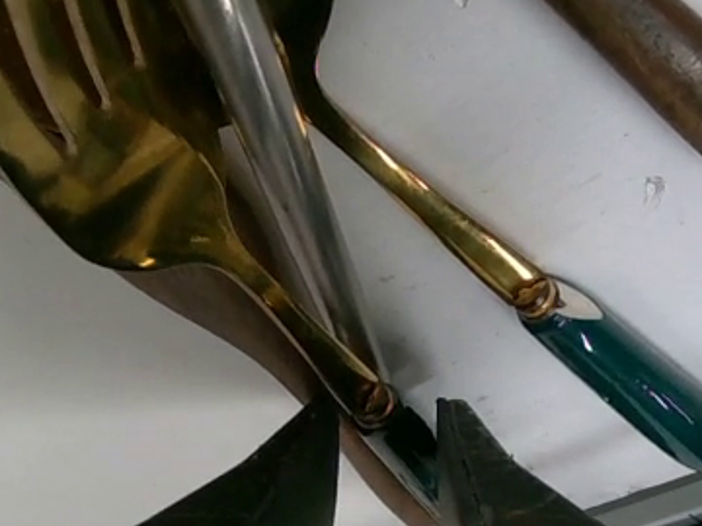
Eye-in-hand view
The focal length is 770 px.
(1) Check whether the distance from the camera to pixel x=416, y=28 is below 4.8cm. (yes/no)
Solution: No
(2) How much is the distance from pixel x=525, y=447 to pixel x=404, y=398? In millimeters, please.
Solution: approx 42mm
